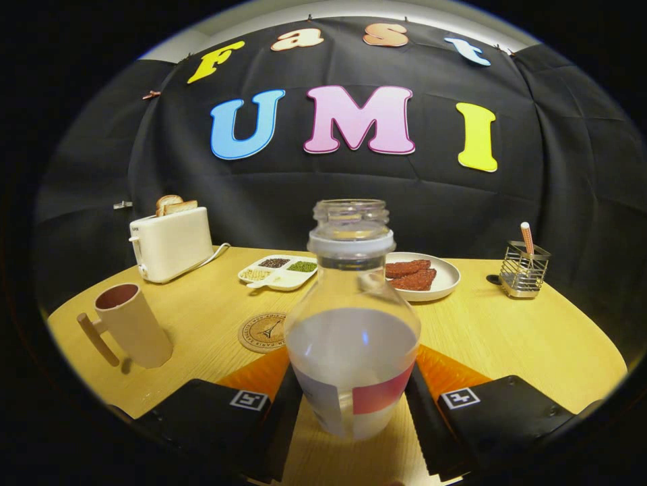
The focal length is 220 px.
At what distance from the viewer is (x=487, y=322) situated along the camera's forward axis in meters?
0.228

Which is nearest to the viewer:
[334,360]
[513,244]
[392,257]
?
[334,360]

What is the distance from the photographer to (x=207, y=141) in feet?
2.316

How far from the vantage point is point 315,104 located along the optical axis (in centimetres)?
60.6

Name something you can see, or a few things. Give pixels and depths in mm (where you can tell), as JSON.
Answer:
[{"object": "bottle", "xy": [351, 324], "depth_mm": 80}, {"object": "cup", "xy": [131, 324]}, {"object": "coaster", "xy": [263, 331], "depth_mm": 252}, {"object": "plate", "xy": [448, 276], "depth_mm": 375}, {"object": "toaster", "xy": [172, 244], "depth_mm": 432}]

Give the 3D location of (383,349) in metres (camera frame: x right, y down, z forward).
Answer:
(0.022, 0.048, 0.075)

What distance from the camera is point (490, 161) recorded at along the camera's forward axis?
1.786 feet

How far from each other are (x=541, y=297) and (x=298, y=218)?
0.713m

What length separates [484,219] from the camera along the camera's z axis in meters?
0.603

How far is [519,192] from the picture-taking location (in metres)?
0.543

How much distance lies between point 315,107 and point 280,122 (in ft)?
0.428

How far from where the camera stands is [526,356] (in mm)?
139

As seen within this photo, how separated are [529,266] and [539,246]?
530 mm

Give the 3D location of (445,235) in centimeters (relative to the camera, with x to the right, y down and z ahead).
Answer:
(39.5, -3.3, 64.6)

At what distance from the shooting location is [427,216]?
64.2 cm

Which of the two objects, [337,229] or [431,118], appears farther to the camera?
[431,118]

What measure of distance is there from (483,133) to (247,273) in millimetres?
870
